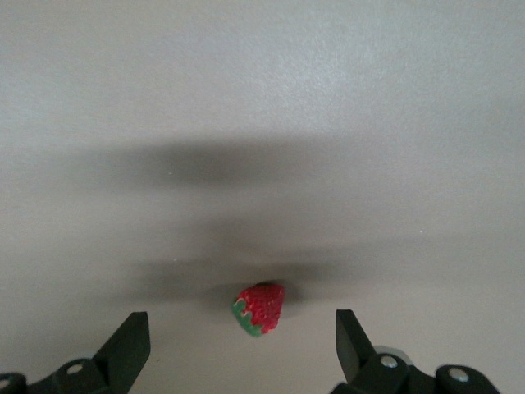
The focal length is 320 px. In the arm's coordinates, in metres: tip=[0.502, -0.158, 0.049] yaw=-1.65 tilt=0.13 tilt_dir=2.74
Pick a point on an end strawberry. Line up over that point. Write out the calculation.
End strawberry: at (260, 309)
Going straight down, the gripper lands at: (251, 264)
Gap right in the picture ~ 0.007 m
Gap up in the picture ~ -0.021 m
Picture right, in the arm's axes = (cos(yaw), sin(yaw)) = (cos(-1.65), sin(-1.65)) = (-0.079, -0.997)
Picture up, in the arm's axes = (-sin(yaw), cos(yaw)) = (0.997, -0.079)
Move = gap right * picture right + gap up * picture up = 0.007 * (-0.079, -0.997) + (-0.021) * (0.997, -0.079) = (-0.021, -0.005) m
New position = tip + move = (0.502, -0.158) + (-0.021, -0.005) = (0.481, -0.163) m
Length of the move = sqrt((-0.021)**2 + (-0.005)**2) = 0.022 m
Already lined up (within 0.02 m)? 0.022 >= 0.02, so no
